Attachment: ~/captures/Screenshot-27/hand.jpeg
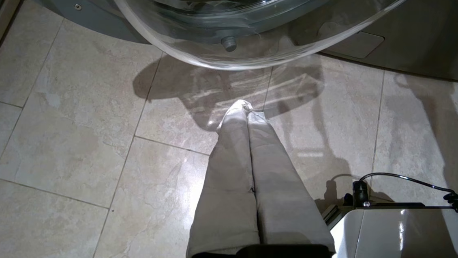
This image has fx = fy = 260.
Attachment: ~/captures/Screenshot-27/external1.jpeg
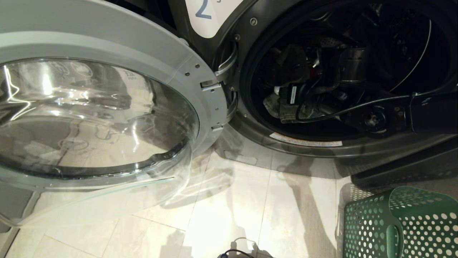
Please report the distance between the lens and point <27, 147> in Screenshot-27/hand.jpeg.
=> about 76.5 cm
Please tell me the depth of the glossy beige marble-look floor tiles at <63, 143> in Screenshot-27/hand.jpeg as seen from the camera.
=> about 76.9 cm
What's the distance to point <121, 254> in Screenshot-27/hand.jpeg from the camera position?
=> about 70.3 cm
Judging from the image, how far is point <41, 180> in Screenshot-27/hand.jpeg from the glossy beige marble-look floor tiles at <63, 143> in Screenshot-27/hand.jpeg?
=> about 11.8 cm
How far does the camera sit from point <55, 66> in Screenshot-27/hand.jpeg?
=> about 82.5 cm
